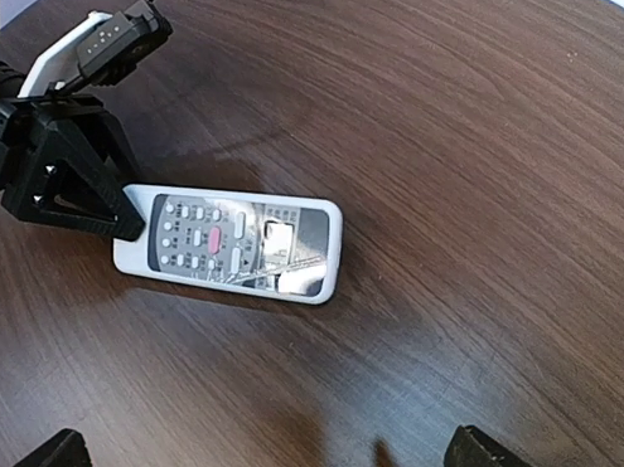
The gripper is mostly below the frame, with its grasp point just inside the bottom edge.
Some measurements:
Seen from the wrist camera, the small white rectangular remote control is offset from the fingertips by 0.5 centimeters left.
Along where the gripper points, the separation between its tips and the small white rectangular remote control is 14.3 centimeters.
